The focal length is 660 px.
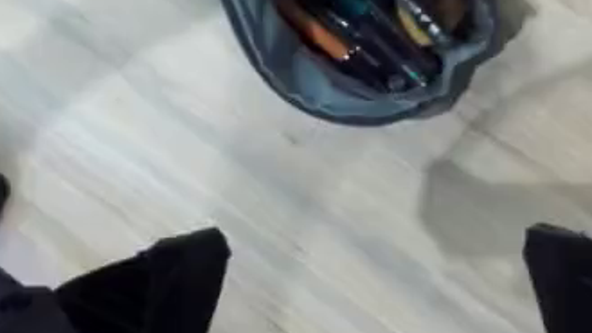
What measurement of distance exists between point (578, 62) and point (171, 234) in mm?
313

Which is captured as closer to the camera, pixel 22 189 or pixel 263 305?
pixel 263 305

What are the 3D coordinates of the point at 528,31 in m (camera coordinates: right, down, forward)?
(0.138, -0.081, 0.383)

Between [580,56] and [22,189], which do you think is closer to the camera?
[580,56]

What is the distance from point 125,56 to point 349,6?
0.187m

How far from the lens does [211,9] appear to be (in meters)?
0.461

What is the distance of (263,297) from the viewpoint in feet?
1.585

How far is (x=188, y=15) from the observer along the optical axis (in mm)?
469

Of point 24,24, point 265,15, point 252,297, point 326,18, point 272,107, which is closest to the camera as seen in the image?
point 265,15

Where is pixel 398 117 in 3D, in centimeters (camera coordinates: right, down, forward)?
(5.6, -2.6, 35.6)

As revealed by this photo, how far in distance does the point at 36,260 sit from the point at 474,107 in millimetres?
373

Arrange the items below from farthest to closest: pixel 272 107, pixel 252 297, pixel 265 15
pixel 252 297 > pixel 272 107 > pixel 265 15

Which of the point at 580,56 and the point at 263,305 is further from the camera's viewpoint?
the point at 263,305

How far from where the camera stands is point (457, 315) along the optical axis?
0.427 meters

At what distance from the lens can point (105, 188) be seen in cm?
52.0

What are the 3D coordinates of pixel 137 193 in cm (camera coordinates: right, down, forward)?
(-11.7, 2.1, 51.0)

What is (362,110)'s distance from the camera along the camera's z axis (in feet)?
1.159

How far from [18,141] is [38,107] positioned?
0.035 meters

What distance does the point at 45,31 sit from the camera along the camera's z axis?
51.7 cm

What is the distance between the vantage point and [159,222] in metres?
0.506

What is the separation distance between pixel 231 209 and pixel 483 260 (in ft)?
0.598

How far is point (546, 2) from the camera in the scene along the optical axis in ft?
1.235

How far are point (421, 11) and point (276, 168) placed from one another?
0.154m
